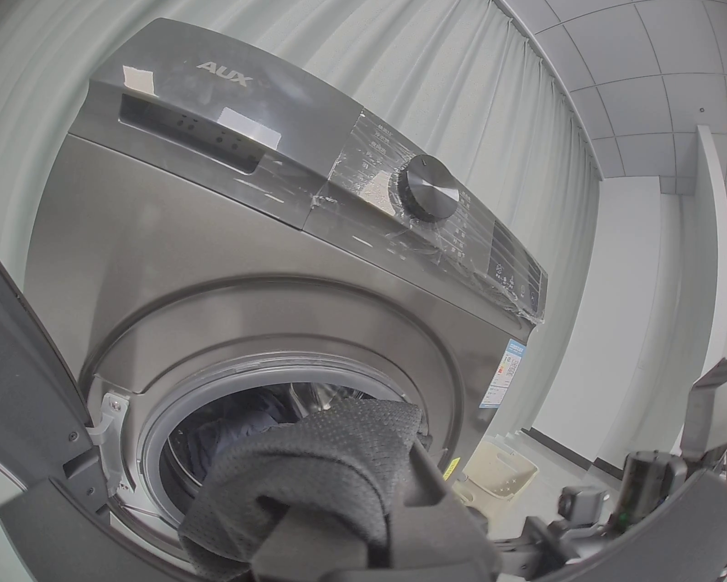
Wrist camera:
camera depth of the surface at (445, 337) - 0.243 metres
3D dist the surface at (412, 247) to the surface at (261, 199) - 0.126 metres
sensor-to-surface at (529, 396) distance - 1.565 metres
